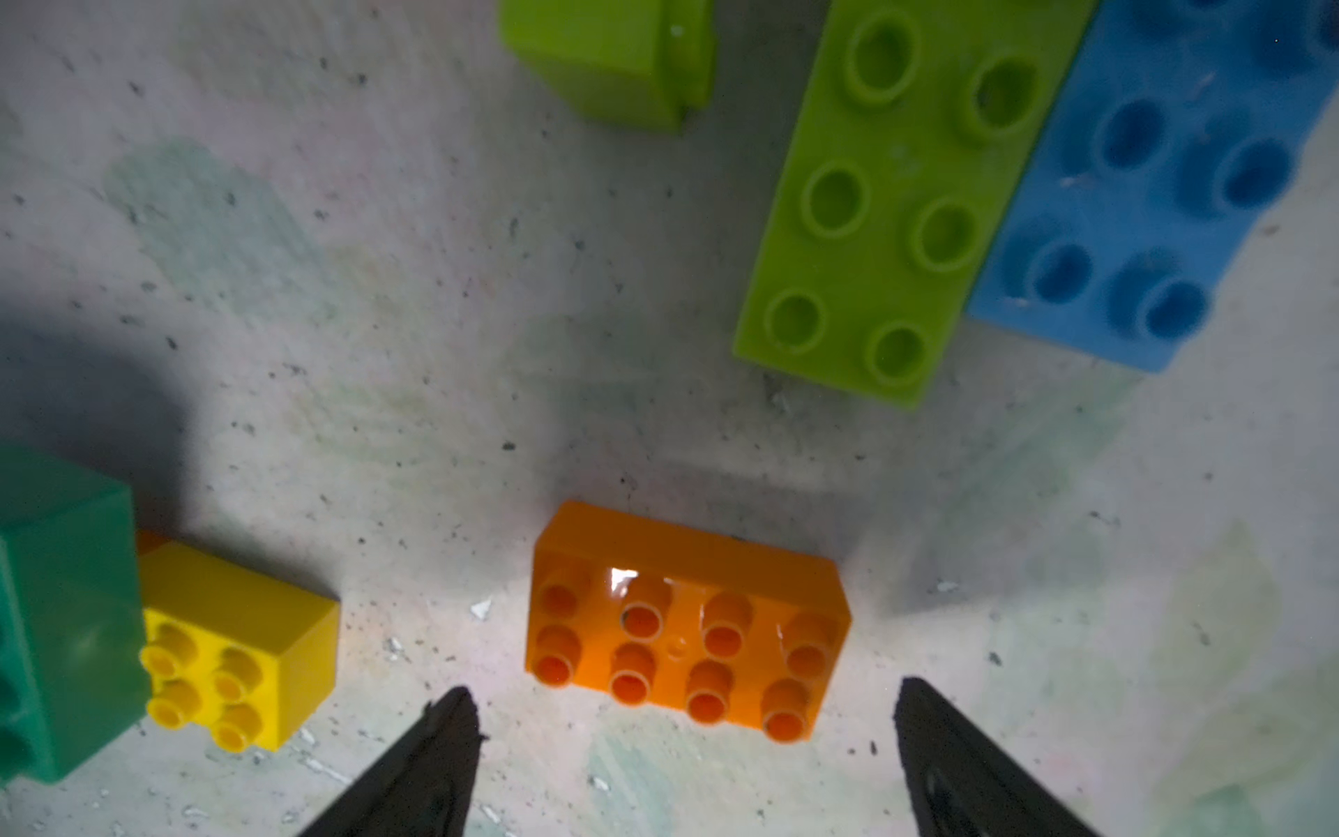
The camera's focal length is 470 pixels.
> Work out how far the dark blue lego brick at (1197, 88) is from the camera's viewpoint. Say it as you would aloud.
Six centimetres
> Give me the longest visible dimension of the orange brick at (676, 617). Say it as you would aloud.
Six centimetres
> I need to know which is nearer the camera, the orange brick at (676, 617) or the green brick at (936, 79).
The green brick
